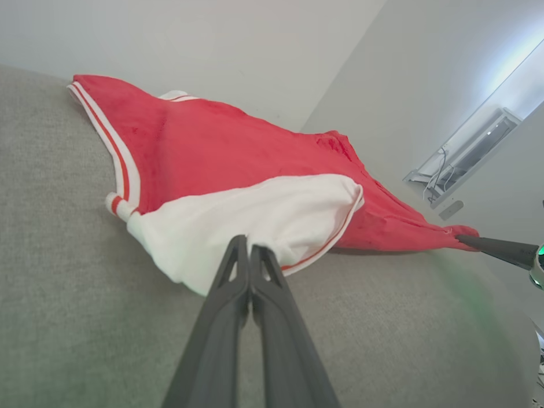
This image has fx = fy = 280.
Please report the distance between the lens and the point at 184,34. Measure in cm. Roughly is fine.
It's about 48 cm away.
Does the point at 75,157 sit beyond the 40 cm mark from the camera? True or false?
False
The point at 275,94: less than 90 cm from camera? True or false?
True
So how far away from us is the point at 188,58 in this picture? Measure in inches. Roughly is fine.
20 in from the camera.
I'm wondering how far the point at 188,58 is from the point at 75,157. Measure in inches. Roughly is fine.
That's roughly 15 in.
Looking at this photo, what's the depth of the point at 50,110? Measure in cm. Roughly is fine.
Depth: 23 cm.
